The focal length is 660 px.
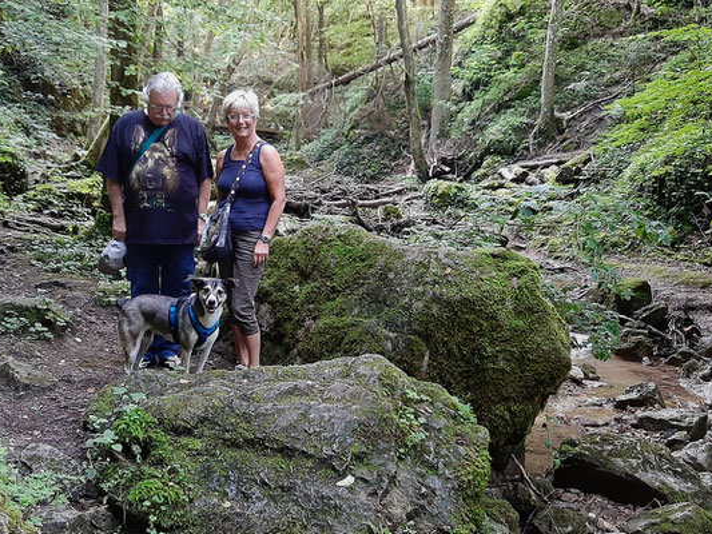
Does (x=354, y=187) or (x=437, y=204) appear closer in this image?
(x=437, y=204)

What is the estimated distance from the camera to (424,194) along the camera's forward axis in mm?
16605

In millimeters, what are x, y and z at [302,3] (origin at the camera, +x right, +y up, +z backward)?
(-2477, 12206, -30296)

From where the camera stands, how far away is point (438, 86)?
20.3 meters

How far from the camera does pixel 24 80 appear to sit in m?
19.0

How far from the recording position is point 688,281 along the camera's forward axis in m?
11.3

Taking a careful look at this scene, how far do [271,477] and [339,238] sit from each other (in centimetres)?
303

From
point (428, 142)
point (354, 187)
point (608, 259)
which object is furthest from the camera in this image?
point (428, 142)

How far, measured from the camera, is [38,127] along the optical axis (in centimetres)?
1425

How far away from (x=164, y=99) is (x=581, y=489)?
4136mm

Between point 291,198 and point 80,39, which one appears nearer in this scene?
point 80,39

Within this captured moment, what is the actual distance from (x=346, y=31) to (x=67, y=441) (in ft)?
94.6

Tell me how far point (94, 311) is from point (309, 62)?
2444cm

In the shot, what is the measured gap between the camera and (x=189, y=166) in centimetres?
437

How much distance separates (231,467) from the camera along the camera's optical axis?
2887mm

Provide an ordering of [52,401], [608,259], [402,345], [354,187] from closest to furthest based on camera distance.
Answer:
1. [52,401]
2. [402,345]
3. [608,259]
4. [354,187]

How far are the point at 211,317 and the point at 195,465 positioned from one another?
1.45 m

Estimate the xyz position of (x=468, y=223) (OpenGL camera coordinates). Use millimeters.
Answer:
(2068, 801, -12125)

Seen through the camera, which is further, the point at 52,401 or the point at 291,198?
the point at 291,198

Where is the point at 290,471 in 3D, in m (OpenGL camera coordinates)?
(-0.29, -0.91, -2.91)

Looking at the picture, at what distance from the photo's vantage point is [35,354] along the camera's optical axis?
16.3 feet

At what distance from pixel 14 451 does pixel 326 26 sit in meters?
30.5

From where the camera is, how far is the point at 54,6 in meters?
8.88
